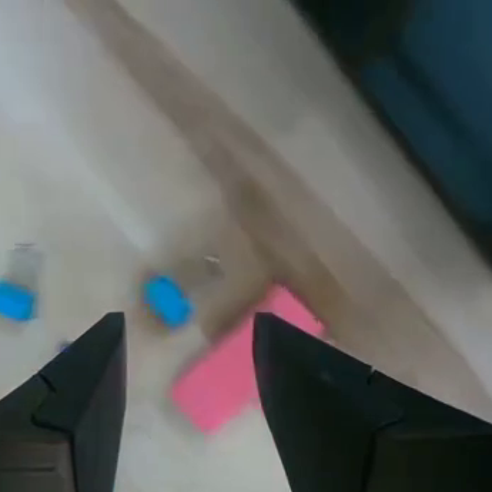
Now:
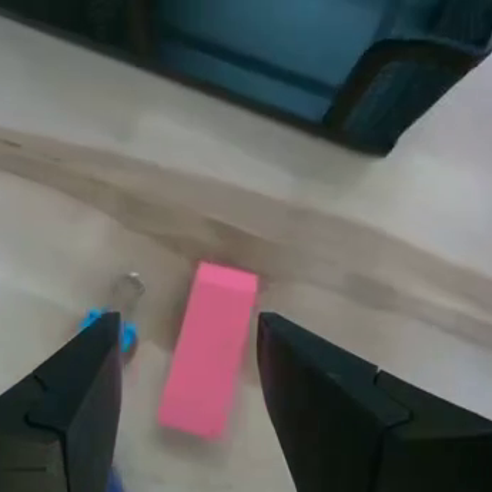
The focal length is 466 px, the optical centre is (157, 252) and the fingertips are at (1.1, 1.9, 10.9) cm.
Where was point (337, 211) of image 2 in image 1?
[426, 307]
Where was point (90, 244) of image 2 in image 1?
[192, 212]
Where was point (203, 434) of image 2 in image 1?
[213, 425]
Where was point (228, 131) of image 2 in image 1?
[380, 177]
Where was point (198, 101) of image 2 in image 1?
[370, 130]
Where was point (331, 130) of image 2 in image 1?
[484, 237]
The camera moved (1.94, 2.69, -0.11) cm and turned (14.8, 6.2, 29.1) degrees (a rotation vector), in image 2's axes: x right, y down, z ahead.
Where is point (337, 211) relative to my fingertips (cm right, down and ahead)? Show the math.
Same point in image 1: (426, 307)
Lens distortion: small
Without the rotation = (426, 307) rotated by (-14.8, -6.2, -29.1) degrees = (392, 298)
Disparity in y = 298 − 211 = 87 px
Pixels from centre = 298 − 252 = 46 px
Depth = (focal length × move down − pixels from centre × move ahead) ÷ disparity = (466 × 2.69 − 46 × (-0.11)) ÷ 87 = (1253.54 − (-5.06)) ÷ 87 = 1258.6 ÷ 87 = 14.5 cm
Right of the camera = (x − centre x) × depth ÷ focal length = (337 − 157) × 14.5 ÷ 466 = 5.6 cm
Down from the camera = (y − centre y) × depth ÷ focal length = (211 − 252) × 14.5 ÷ 466 = -1.3 cm
Offset = (right, down, depth) − fingertips = (5.6, -1.3, 14.5) − (1.1, 1.9, 10.9) = (4.5, -3.2, 3.6) cm
Between the fingers? no
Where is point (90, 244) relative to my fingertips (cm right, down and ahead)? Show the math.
Same point in image 1: (192, 212)
Lens distortion: small
Without the rotation = (192, 212) rotated by (-14.8, -6.2, -29.1) degrees = (150, 329)
Disparity in y = 329 − 244 = 85 px
Pixels from centre = 329 − 252 = 77 px
Depth = (focal length × move down − pixels from centre × move ahead) ÷ disparity = (466 × 2.69 − 77 × (-0.11)) ÷ 85 = (1253.54 − (-8.47)) ÷ 85 = 1262.01 ÷ 85 = 14.8 cm
Right of the camera = (x − centre x) × depth ÷ focal length = (90 − 157) × 14.8 ÷ 466 = -2.1 cm
Down from the camera = (y − centre y) × depth ÷ focal length = (244 − 252) × 14.8 ÷ 466 = -0.3 cm
Offset = (right, down, depth) − fingertips = (-2.1, -0.3, 14.8) − (1.1, 1.9, 10.9) = (-3.2, -2.2, 3.9) cm
Between the fingers? no
